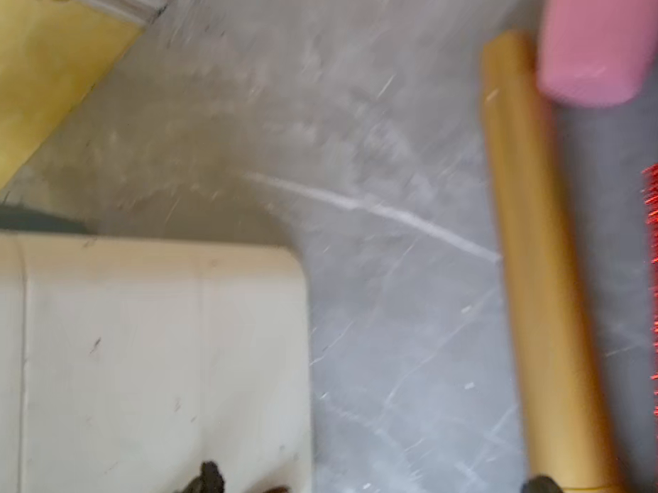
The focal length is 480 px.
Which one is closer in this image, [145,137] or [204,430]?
[204,430]

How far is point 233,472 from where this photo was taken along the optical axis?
24.5cm

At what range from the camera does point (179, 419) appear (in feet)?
0.730

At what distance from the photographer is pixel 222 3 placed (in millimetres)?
377

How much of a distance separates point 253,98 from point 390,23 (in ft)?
0.393

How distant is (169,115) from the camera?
41.9 centimetres

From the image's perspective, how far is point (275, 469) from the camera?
265mm

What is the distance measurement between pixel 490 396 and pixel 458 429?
0.079 feet

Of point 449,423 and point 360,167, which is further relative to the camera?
point 360,167

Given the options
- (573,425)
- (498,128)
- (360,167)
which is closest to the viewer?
(573,425)

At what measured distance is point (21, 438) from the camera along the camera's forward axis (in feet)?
0.585

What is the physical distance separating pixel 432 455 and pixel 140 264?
0.542ft

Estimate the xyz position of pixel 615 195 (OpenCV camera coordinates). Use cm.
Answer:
(12.1, -2.0, 19.4)

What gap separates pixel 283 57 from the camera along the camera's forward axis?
32.8cm

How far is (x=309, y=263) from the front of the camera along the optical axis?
30.2cm

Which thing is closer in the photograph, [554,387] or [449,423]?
[554,387]

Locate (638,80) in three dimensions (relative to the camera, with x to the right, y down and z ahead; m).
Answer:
(0.121, -0.061, 0.178)

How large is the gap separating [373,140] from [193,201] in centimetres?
17.8

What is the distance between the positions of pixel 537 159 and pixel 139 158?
1.206ft

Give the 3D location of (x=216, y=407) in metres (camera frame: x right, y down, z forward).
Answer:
(-0.053, 0.073, 0.239)

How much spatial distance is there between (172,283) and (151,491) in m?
0.082

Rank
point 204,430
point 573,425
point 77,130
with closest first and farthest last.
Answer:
point 573,425 < point 204,430 < point 77,130

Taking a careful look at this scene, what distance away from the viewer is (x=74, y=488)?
0.190 meters
